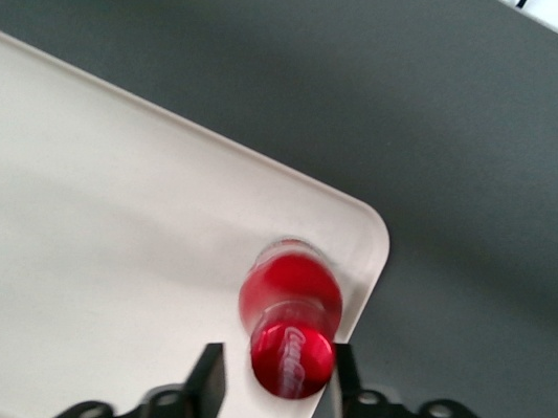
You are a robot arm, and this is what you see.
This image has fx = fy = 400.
how about the point at x=245, y=203, is it farther than 100mm from the camera

Yes.

For the point at x=209, y=312 and the coke bottle at x=291, y=315, whose distance to the camera is larger?

point at x=209, y=312

Please compute the straight-line distance between the beige tray at x=84, y=205 and the coke bottle at x=291, y=315. (Unit: millimeters) Just the number.

230

Distance of the point at x=254, y=156 relative to the point at x=25, y=70, in millimeters? Just the number.

178

